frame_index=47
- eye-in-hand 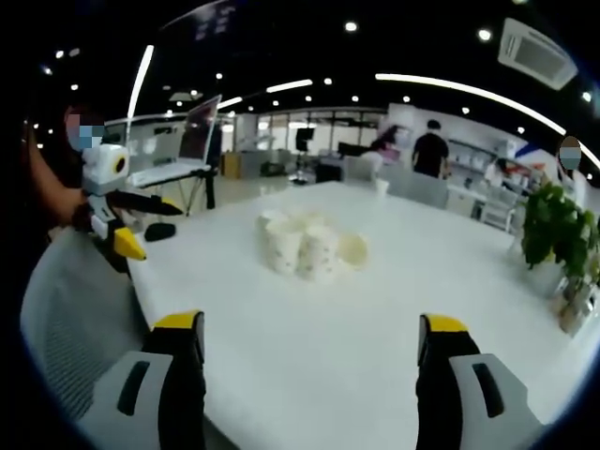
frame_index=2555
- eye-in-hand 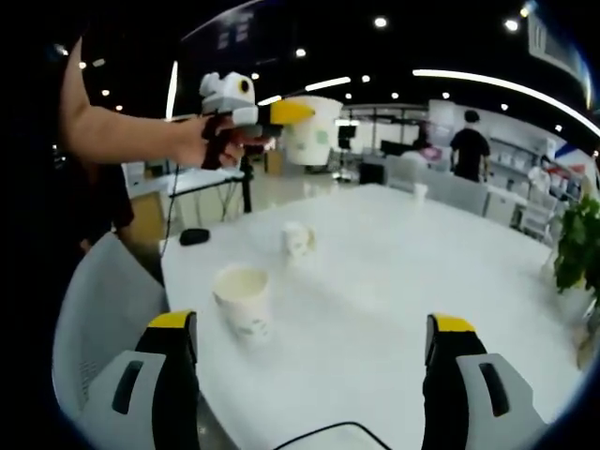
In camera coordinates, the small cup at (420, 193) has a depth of 0.962m.
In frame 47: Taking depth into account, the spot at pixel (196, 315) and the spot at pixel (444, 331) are 0.132m apart.
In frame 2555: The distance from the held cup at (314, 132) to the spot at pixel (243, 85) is 0.156m.
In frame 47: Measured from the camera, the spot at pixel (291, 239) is 0.392m away.
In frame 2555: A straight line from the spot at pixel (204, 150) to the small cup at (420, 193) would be 1.059m long.
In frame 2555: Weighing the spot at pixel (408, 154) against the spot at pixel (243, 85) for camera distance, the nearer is the spot at pixel (243, 85).
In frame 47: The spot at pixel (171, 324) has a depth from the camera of 0.078m.
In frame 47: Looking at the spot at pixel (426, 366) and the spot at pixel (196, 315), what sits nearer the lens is the spot at pixel (426, 366).
